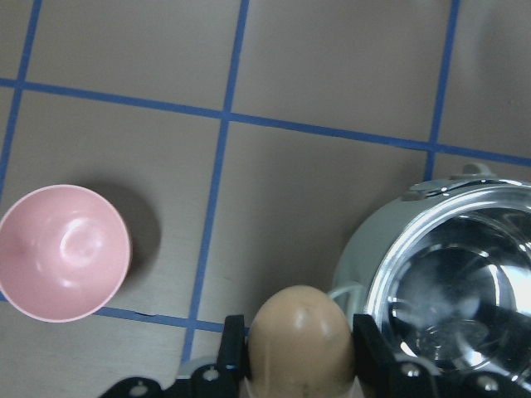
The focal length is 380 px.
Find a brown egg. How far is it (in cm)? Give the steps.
Location: (301, 344)
Edges: (248, 342), (353, 342)
Size in the image = 353 - 248 = 105 px
Physical size ≈ 3.8 cm
Depth = focal length · physical size / size in the image = 380 · 3.8 / 105 = 13.8 cm
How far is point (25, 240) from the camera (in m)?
0.391
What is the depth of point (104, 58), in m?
0.440
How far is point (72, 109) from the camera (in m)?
0.437
